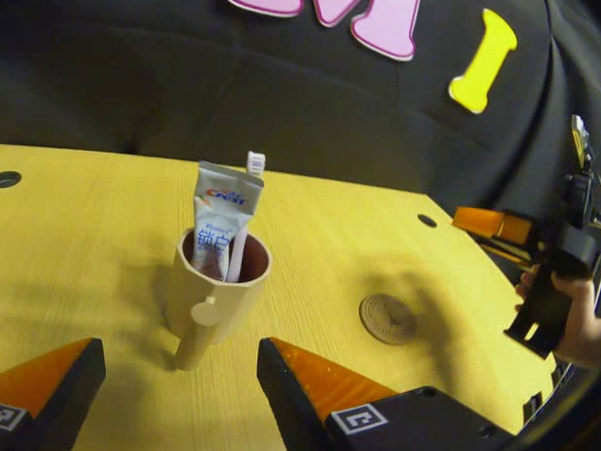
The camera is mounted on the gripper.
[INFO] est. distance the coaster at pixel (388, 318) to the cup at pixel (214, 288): 265mm.
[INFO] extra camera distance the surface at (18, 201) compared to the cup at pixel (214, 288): 79mm.
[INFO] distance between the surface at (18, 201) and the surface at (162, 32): 340mm.
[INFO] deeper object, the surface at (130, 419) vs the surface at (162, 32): The surface at (162, 32).
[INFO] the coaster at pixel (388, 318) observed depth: 381mm.
